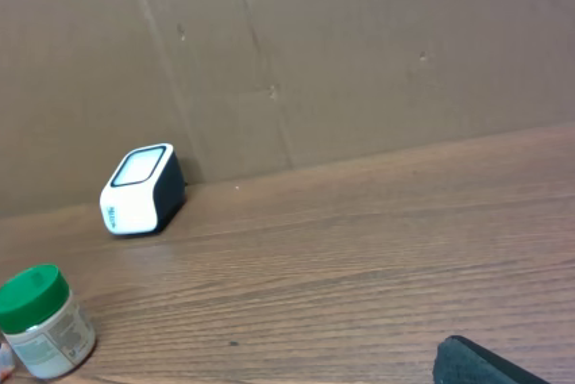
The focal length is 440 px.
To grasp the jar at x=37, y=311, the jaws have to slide left.
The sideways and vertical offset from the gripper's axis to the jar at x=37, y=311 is 0.16 m left and 0.17 m down.
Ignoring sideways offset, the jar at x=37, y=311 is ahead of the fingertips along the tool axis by 0.22 m.
